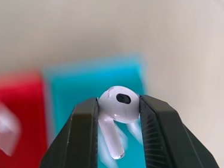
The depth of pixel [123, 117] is 9.7 cm.
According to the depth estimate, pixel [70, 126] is 7.0 cm from the camera.
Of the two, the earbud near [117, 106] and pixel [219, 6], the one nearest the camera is the earbud near [117, 106].
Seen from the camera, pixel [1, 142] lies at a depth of 19.5 cm.
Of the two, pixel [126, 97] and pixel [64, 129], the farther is pixel [126, 97].
